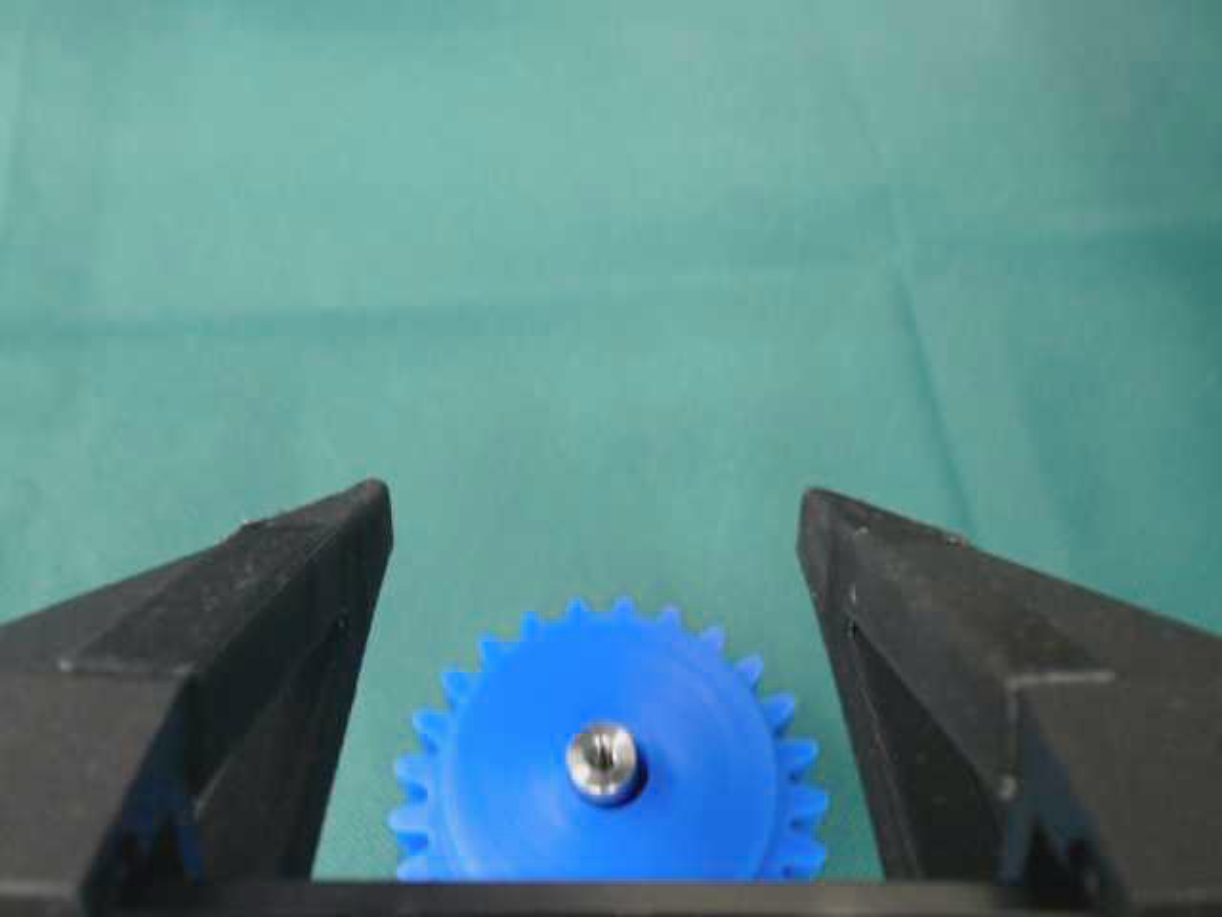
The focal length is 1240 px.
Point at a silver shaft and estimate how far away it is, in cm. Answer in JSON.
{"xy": [606, 761], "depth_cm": 20.7}
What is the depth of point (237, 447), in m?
0.299
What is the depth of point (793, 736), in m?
0.261
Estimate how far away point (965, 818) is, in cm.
11.9
